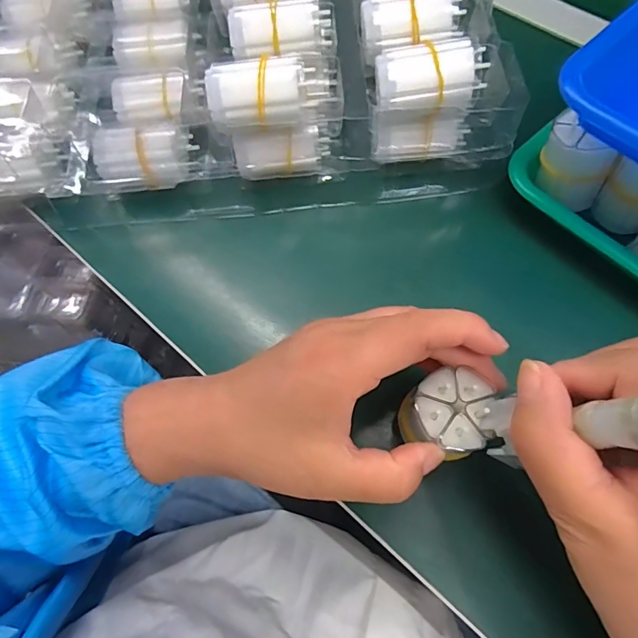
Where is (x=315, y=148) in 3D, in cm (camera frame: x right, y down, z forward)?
(-0.2, -11.6, 29.8)

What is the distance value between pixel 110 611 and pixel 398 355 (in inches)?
8.89

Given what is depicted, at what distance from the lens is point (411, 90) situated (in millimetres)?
261

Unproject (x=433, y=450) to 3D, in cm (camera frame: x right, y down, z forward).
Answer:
(5.1, 5.8, 19.4)

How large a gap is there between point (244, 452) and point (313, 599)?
0.556ft

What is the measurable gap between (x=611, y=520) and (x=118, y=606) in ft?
0.849

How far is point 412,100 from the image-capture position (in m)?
0.264

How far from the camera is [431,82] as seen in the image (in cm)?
25.9

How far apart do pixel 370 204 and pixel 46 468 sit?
248 millimetres

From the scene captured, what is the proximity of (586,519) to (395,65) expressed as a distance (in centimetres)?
24.5

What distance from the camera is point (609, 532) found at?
13.9 cm

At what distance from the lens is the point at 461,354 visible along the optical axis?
0.672ft

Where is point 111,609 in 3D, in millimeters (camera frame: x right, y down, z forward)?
(-119, 167, 252)

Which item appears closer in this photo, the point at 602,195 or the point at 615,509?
the point at 615,509

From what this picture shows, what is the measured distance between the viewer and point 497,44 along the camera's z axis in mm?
282

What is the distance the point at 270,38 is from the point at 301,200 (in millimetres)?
100

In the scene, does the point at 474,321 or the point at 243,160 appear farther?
the point at 243,160

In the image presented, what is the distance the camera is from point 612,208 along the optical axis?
284mm

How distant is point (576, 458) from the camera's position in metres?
0.147

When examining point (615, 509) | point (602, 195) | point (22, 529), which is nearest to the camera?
point (615, 509)

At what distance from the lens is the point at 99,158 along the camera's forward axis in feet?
0.978

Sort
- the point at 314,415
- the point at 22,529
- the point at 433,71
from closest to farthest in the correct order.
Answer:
the point at 314,415 → the point at 22,529 → the point at 433,71

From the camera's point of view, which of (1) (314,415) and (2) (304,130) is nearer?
(1) (314,415)
